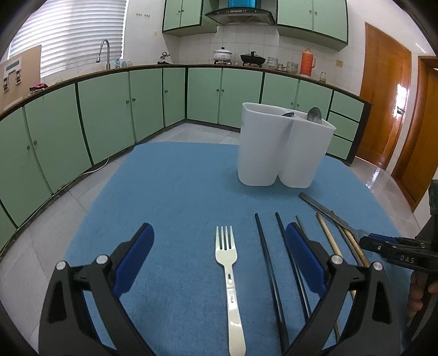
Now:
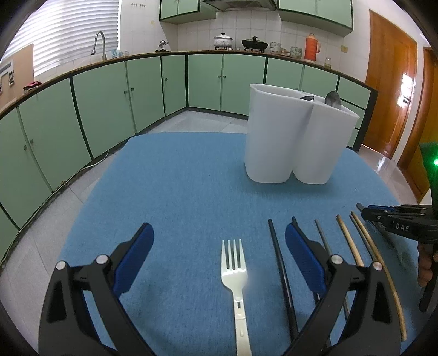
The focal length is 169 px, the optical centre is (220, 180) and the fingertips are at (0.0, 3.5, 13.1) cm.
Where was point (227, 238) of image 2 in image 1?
[220, 226]
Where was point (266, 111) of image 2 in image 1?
[254, 126]
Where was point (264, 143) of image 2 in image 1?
[251, 152]
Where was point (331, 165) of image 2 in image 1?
[312, 171]
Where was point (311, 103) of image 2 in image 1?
[291, 119]
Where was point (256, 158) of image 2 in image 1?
[246, 165]
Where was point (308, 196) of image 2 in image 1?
[291, 197]
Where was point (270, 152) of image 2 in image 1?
[257, 159]
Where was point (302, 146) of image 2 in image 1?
[284, 154]
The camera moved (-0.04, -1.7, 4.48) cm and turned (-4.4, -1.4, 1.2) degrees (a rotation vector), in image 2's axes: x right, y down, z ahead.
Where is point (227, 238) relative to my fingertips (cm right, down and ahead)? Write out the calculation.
In image 1: (220, 226)
Lens distortion: small
Without the rotation = (220, 226) rotated by (4.4, 1.4, -1.2) degrees = (225, 212)
Disparity in y = 212 − 238 = -26 px
Pixels from centre = 212 − 180 = 32 px
Depth = (focal length × move down − pixels from centre × move ahead) / disparity = (169 × (-1.7) − 32 × 4.48) / (-26) = (-287.3 − 143.36) / (-26) = -430.66 / (-26) = 16.6 cm
Right of the camera ≈ 0.8 cm
Down from the camera ≈ 6.0 cm
Offset = (right, down, depth) − fingertips = (0.8, 6.0, 16.6) − (0.0, 3.5, 13.1) = (0.8, 2.5, 3.5) cm
Between the fingers? no
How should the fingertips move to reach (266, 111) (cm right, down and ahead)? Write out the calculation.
In image 1: (254, 126)
Lens distortion: small
Without the rotation = (254, 126) rotated by (4.4, 1.4, -1.2) degrees = (258, 110)
Disparity in x = 258 − 266 = -8 px, too small to triangulate
Depth by eye ≈ 16.2 cm
Right of the camera ≈ 4.9 cm
Down from the camera ≈ -7.2 cm
Offset = (right, down, depth) − fingertips = (4.9, -7.2, 16.2) − (0.0, 3.5, 13.1) = (4.9, -10.7, 3.1) cm
Between the fingers? no
